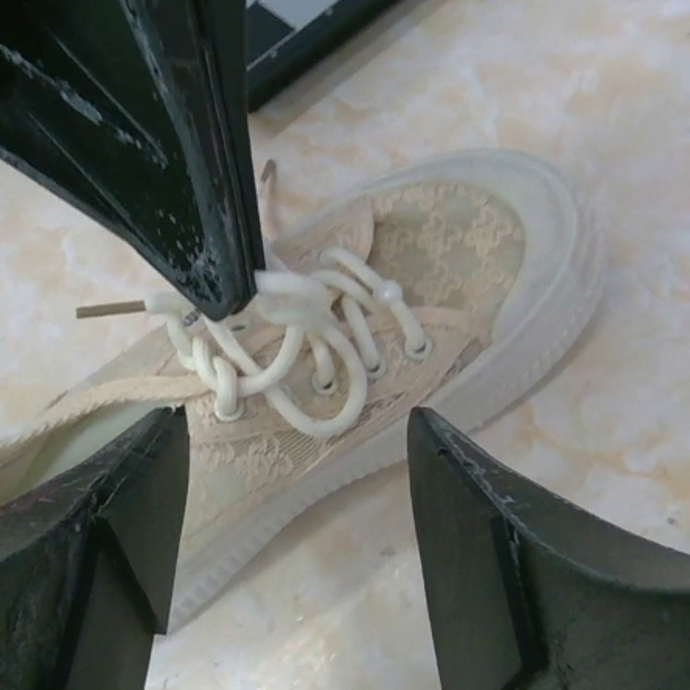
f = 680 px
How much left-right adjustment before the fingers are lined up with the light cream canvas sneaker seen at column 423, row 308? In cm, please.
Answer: I'd say 4.1 centimeters to the right.
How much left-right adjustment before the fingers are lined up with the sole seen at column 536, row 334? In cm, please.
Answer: I'd say 7.9 centimeters to the right.
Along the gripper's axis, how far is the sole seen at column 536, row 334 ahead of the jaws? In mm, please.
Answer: 62 millimeters more.
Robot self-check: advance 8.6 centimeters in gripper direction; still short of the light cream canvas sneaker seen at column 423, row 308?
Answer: no
